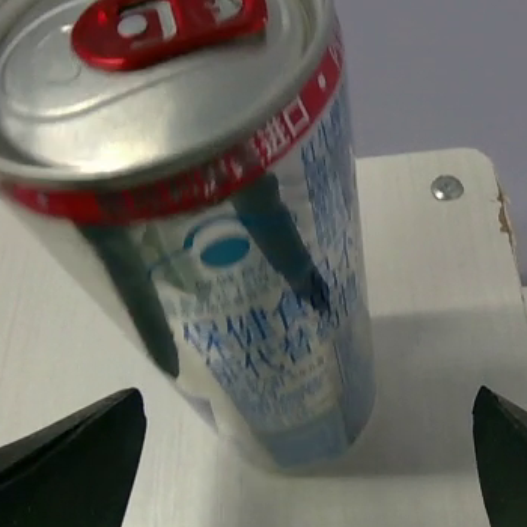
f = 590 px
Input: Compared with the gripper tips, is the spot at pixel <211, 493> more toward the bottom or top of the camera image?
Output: Bottom
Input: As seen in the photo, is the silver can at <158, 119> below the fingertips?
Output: No
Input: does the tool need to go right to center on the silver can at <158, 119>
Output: No
